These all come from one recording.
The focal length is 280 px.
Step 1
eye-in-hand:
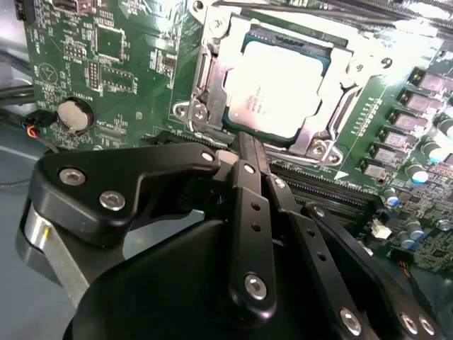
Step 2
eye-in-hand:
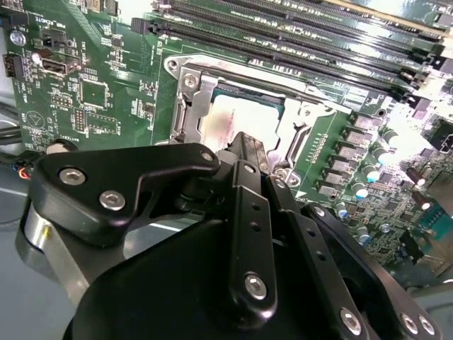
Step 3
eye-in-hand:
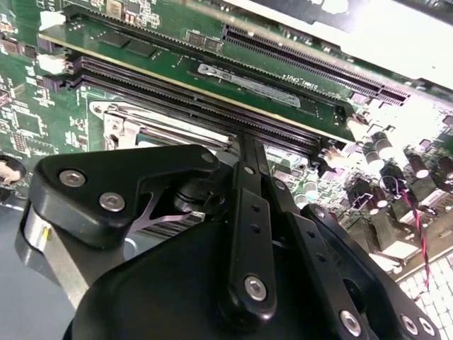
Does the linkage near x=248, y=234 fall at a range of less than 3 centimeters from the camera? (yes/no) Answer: no
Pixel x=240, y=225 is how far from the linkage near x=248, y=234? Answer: 0.4 centimeters
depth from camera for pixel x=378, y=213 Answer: 18.9 centimeters
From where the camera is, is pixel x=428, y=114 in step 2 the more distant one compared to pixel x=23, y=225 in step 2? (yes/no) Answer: yes
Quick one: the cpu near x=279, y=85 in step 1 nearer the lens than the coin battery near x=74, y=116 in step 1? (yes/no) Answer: yes
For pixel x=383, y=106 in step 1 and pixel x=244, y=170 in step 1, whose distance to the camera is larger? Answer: pixel x=383, y=106 in step 1
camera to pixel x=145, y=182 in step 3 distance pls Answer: 8.8 centimeters
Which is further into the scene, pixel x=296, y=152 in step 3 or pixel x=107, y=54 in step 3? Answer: pixel x=296, y=152 in step 3
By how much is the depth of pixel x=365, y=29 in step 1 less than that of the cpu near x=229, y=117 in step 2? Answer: 4.0 centimeters
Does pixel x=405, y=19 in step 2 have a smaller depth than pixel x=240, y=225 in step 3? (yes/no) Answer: no
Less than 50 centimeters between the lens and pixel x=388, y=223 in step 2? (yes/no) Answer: yes
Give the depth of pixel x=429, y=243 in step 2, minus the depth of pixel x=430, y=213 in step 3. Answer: 4.1 centimeters
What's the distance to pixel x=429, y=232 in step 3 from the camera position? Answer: 16.7 centimeters
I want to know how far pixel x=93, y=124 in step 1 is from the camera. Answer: 18.3 centimeters
